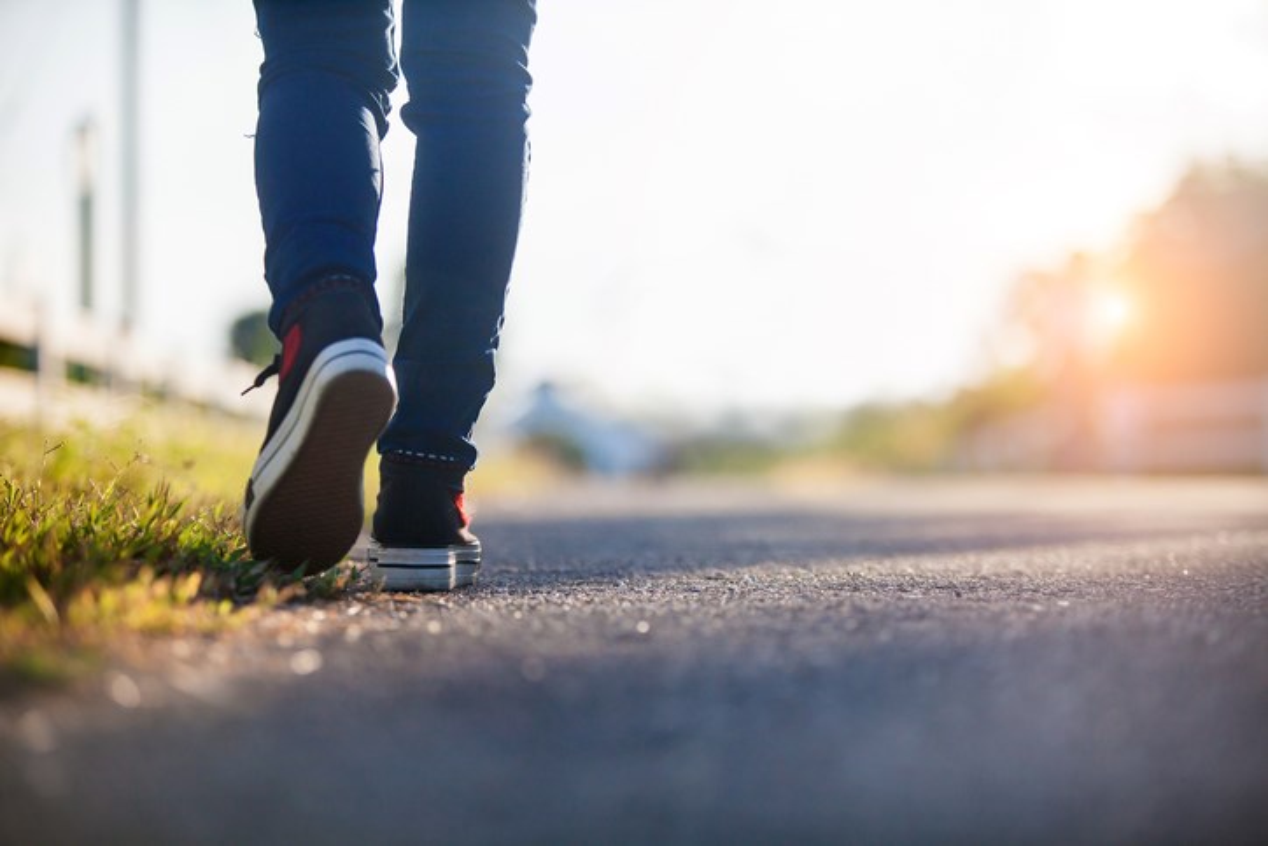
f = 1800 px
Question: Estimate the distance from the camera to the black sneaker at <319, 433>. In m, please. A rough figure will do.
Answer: 1.3 m

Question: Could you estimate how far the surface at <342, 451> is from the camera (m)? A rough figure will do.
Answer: 1.3 m

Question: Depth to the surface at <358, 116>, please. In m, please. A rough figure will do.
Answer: 1.4 m

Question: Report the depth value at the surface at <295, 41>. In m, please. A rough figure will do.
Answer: 1.4 m

